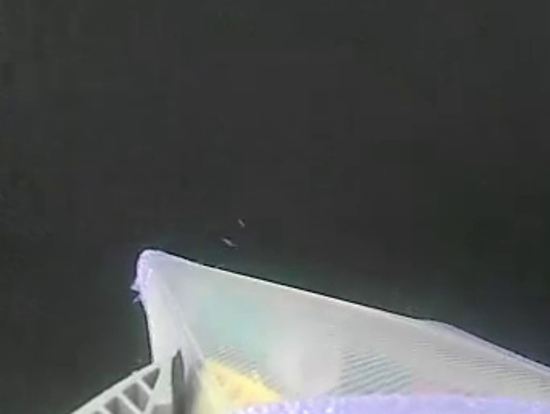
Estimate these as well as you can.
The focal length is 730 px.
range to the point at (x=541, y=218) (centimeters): 32.3
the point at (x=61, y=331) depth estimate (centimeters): 28.5
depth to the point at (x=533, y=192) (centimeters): 32.5
